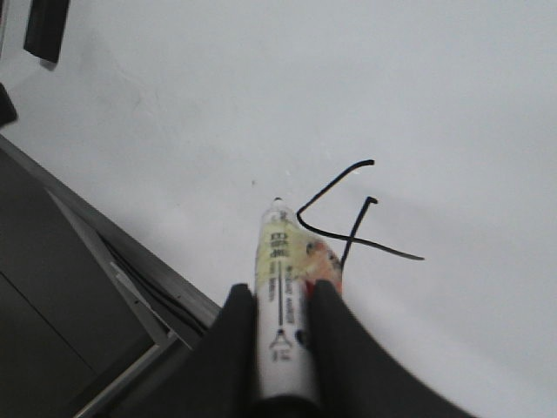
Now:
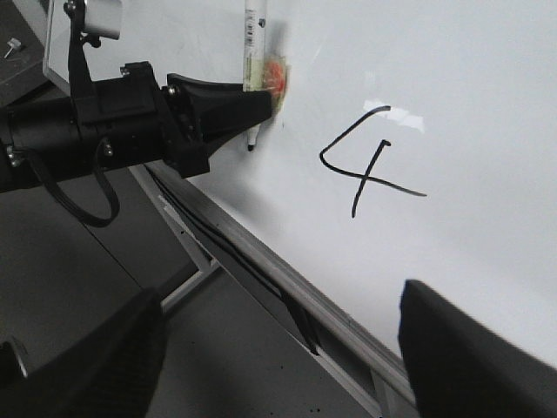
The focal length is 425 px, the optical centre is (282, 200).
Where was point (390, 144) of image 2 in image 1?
[376, 202]
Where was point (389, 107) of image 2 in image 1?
[372, 161]
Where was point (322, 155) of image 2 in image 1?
[299, 215]
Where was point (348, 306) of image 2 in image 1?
hidden
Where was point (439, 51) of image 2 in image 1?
[425, 102]
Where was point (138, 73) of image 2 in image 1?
moved
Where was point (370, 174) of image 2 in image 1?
[356, 235]
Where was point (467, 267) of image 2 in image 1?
[479, 343]
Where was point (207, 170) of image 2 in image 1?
moved
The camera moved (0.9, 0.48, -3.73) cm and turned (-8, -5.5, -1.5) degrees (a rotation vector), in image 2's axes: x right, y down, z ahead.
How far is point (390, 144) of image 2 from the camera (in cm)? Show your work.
Match in image 1: (376, 202)
Lens distortion: small
Without the rotation = (376, 202) rotated by (8, 5.5, 1.5) degrees = (422, 145)
Disparity in x = 422 - 390 = 32 px
Pixels from centre = 422 - 282 = 140 px
Depth = (focal length * move right - pixels from centre * move ahead) / disparity = (425 * 0.9 - 140 * (-3.73)) / 32 = (382.5 - (-522.2)) / 32 = 904.7 / 32 = 28.3 cm
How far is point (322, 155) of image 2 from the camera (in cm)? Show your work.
Match in image 1: (299, 215)
Lens distortion: small
Without the rotation = (299, 215) rotated by (8, 5.5, 1.5) degrees = (341, 156)
Disparity in x = 341 - 322 = 19 px
Pixels from centre = 341 - 282 = 59 px
Depth = (focal length * move right - pixels from centre * move ahead) / disparity = (425 * 0.9 - 59 * (-3.73)) / 19 = (382.5 - (-220.07)) / 19 = 602.57 / 19 = 31.7 cm
